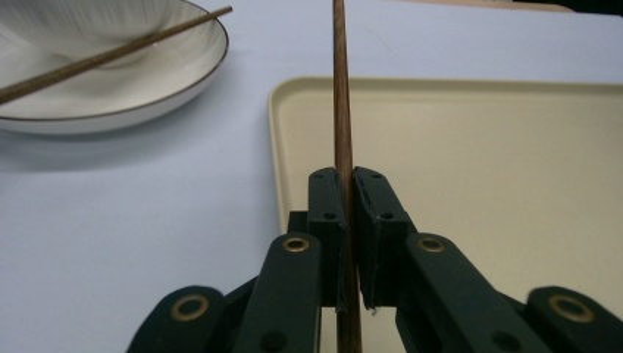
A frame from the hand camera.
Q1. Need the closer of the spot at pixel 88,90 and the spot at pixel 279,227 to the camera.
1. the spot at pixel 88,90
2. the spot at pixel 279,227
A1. 2

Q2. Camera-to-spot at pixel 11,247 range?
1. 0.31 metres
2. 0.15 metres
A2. 2

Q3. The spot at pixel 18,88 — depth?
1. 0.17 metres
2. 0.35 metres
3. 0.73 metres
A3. 1

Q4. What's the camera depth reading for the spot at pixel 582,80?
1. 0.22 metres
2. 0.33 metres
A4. 2

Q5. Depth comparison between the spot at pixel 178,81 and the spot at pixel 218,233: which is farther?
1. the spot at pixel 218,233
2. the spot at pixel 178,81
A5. 2

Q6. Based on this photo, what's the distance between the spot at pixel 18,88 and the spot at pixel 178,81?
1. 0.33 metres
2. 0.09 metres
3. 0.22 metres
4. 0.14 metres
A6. 2

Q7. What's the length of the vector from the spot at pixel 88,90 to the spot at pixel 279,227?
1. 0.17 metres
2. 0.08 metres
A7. 1

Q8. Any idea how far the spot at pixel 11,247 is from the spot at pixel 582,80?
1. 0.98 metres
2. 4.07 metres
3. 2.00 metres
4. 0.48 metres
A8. 4

